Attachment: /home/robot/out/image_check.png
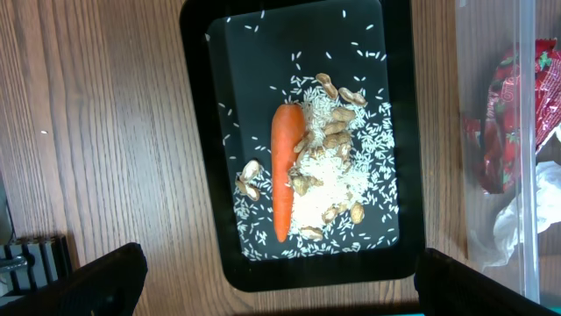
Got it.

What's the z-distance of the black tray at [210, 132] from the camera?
28.3cm.
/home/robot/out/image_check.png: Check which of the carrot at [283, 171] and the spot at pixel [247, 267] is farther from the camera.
The spot at pixel [247, 267].
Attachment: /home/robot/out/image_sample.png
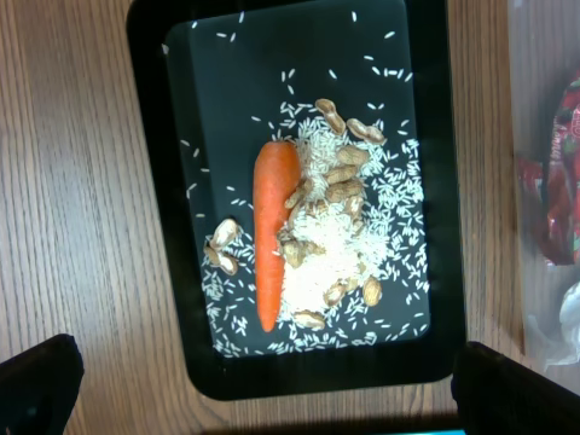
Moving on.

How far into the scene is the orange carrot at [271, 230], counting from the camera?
26.3cm.
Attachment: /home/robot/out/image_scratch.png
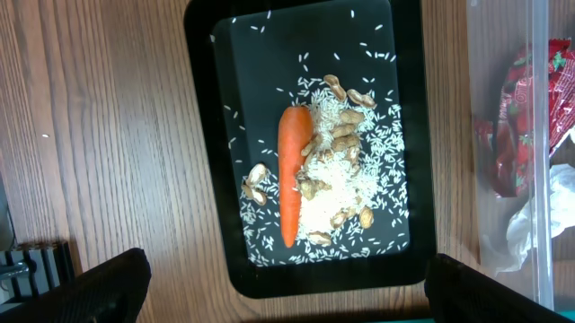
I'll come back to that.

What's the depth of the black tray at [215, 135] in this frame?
27.9cm.
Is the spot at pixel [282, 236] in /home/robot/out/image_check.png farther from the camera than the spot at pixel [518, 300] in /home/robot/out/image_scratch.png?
Yes.
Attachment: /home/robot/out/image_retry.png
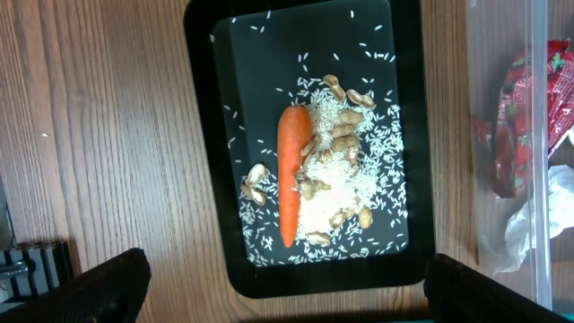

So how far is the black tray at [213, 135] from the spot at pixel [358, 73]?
14.7cm.
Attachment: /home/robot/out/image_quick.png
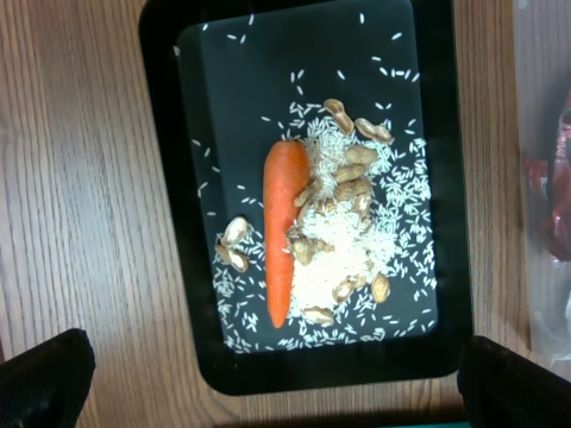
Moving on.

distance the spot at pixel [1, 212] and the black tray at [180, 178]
14.9cm.
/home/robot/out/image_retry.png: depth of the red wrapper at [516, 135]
22.9cm.
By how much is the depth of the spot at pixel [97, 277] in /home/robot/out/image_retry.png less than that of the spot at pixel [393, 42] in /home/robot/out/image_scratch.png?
19.2cm.
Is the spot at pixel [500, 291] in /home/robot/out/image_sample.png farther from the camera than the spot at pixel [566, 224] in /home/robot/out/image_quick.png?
Yes.
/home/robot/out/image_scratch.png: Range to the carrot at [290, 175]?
26.3cm.
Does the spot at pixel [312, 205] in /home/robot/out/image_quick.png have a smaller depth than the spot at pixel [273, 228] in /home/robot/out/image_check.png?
Yes.
